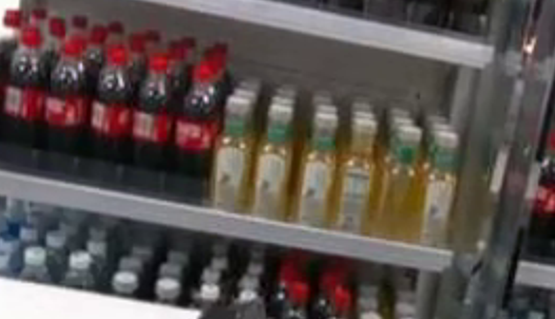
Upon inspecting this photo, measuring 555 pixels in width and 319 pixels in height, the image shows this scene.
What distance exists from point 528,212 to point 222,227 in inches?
19.94

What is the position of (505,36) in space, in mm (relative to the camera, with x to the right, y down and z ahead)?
(377, -202, 1107)

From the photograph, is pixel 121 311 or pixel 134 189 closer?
pixel 121 311

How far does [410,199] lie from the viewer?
1210mm

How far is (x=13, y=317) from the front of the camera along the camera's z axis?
1.999 feet

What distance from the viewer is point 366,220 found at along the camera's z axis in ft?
3.994

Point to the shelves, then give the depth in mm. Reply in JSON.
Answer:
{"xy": [391, 20], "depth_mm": 1188}

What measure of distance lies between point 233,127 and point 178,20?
0.390 m

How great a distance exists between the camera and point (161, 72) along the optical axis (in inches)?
47.63

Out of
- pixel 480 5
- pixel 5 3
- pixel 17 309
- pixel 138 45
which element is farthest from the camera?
pixel 5 3

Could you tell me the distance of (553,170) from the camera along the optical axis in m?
1.186

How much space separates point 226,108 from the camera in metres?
1.195

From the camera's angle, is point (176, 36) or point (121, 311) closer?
point (121, 311)

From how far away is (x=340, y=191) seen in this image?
120.6 cm

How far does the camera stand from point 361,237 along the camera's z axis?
1188mm

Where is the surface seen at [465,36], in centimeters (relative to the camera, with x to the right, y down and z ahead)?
(32.6, -21.1, 116.9)

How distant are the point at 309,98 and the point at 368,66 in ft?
0.875

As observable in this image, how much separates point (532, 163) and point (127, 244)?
0.783m
